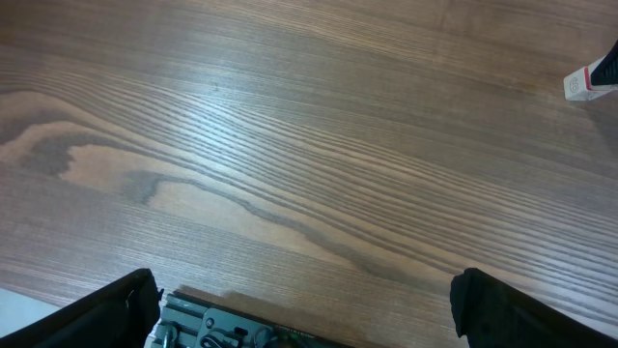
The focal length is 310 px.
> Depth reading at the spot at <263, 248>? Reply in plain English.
The spot at <263, 248> is at a depth of 14 inches.
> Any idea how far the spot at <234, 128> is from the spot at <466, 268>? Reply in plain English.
The real-world distance between the spot at <234, 128> and the spot at <466, 268> is approximately 13 inches.
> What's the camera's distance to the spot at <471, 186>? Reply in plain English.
The spot at <471, 186> appears at a camera distance of 15 inches.
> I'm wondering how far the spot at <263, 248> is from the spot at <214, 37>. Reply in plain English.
The distance of the spot at <214, 37> from the spot at <263, 248> is about 11 inches.
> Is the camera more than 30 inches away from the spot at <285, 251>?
Nope
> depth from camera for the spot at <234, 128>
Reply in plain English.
The camera is separated from the spot at <234, 128> by 15 inches.
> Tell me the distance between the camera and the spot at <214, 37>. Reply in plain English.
The spot at <214, 37> appears at a camera distance of 16 inches.
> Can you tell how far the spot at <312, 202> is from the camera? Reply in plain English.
In this image, the depth of the spot at <312, 202> is roughly 15 inches.
